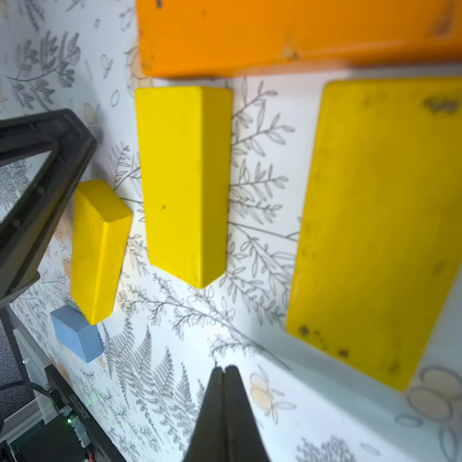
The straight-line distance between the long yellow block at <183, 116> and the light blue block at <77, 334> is 18.8 cm.
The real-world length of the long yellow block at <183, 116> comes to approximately 5.6 cm.
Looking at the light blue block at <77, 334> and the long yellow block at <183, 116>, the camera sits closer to the long yellow block.
